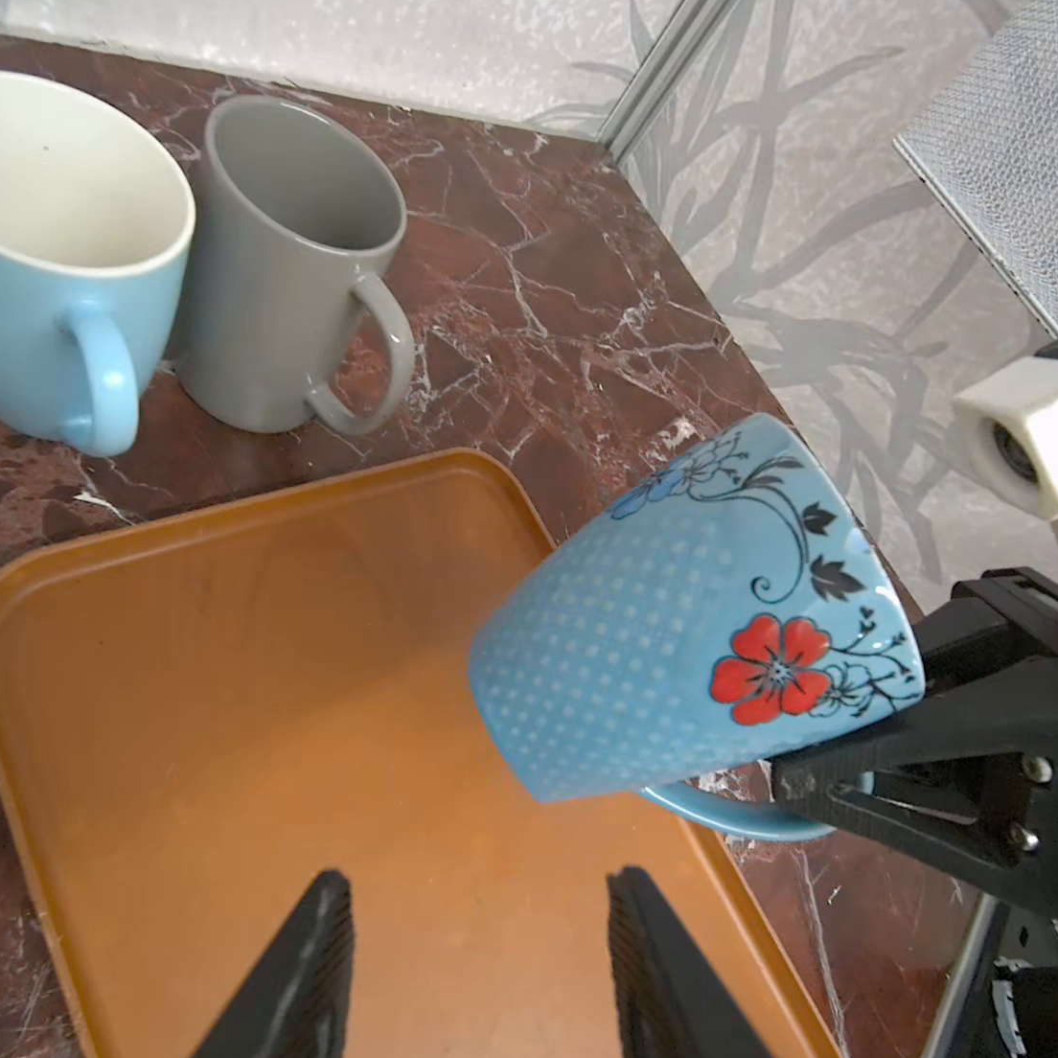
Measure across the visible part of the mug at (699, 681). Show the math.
Physical span: about 10.5 cm
Edge pixels: (534, 796), (878, 559)
Span in the image = sqrt((878 - 534)^2 + (796 - 559)^2) = 418 px
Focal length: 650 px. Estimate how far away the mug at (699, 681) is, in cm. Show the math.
Distance from the camera = focal length * physical span / span in the image = 650 * 10.5 / 418 = 16.3 cm
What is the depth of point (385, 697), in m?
0.293
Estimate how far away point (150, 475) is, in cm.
28.9
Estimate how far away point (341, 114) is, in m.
0.487
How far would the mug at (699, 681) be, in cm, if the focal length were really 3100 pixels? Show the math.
Distance from the camera = focal length * physical span / span in the image = 3100 * 10.5 / 418 = 77.9 cm
